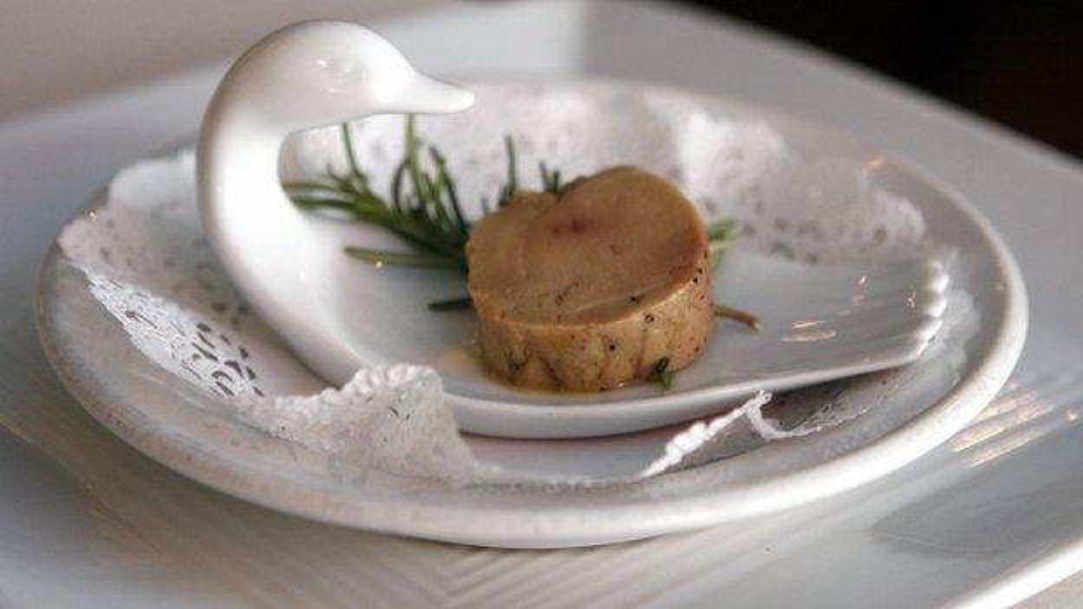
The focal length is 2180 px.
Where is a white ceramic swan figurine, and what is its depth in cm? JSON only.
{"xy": [252, 153], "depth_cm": 36.6}
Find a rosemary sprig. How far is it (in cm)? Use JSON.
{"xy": [429, 205], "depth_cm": 42.1}
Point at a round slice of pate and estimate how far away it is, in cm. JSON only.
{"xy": [592, 283], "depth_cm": 35.8}
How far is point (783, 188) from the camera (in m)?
0.423
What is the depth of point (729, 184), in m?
0.427
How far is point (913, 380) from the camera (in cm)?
33.8
